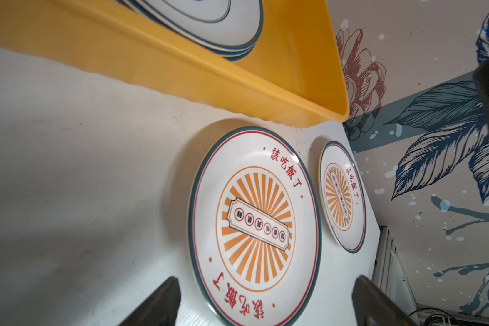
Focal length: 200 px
Query: Please estimate the fingertips' distance from the yellow plastic bin at x=105, y=42.
A: 6 cm B: 3 cm C: 13 cm
Result: C
Query: Please estimate the fingertips' distance from the lettered-rim plate at x=253, y=213.
A: 10 cm B: 5 cm C: 20 cm D: 37 cm
Result: A
